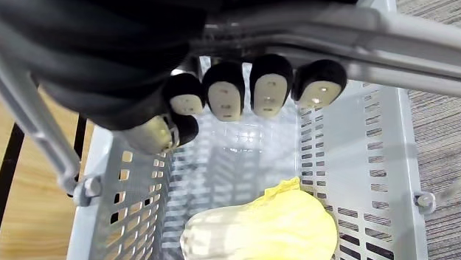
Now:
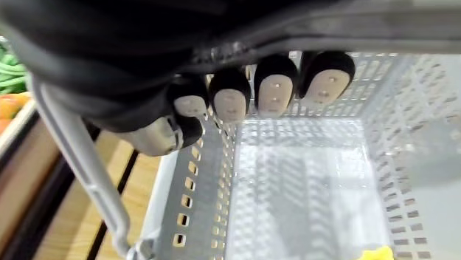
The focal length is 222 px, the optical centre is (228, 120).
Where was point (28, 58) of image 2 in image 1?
on the gripper
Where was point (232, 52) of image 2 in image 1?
moved
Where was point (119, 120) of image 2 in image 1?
on the gripper
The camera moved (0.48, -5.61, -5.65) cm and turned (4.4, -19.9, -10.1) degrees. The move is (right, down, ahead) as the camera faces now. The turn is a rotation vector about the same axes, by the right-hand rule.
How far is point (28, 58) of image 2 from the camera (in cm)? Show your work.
Same point in image 1: it moves with the camera, so can't triangulate
Depth ≈ 5.4 cm
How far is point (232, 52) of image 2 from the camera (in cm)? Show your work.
Same point in image 1: it moved, so can't triangulate
Depth ≈ 7.8 cm
